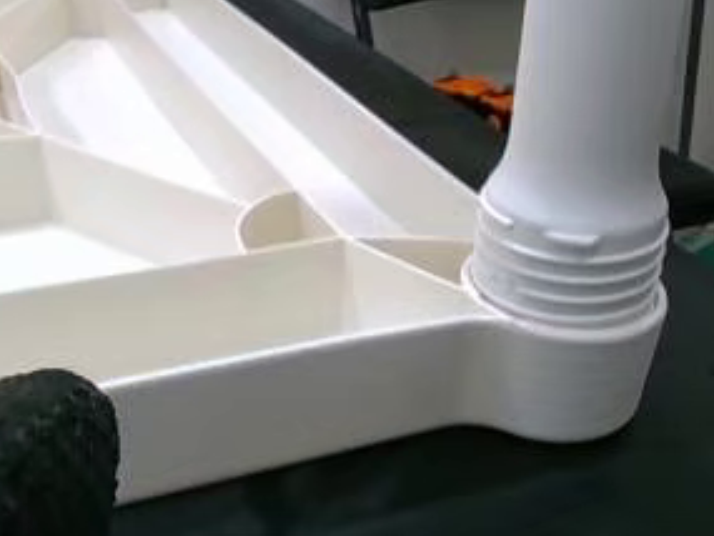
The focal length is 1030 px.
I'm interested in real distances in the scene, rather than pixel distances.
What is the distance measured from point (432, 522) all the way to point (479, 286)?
6.2 cm

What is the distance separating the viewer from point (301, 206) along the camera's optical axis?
0.31 m

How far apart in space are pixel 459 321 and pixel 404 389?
0.02 m

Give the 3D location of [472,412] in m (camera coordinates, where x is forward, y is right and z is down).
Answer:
(0.263, 0.030, 0.037)

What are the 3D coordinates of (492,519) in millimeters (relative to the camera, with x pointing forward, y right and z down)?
(233, 31, 58)

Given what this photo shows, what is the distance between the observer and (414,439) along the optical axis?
25.2 centimetres

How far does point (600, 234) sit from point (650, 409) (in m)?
0.05

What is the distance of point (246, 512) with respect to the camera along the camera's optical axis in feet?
0.76

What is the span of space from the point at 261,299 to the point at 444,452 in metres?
0.06

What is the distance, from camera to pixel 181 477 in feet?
0.77

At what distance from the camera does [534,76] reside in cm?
24.3

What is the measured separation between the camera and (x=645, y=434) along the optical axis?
26.0 centimetres

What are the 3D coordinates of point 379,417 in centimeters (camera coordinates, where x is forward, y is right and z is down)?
(25.2, 0.6, 3.7)

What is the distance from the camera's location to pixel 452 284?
0.26 metres

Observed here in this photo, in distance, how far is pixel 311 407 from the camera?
241 mm

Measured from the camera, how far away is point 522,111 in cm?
25.2

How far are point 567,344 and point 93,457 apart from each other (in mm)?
170
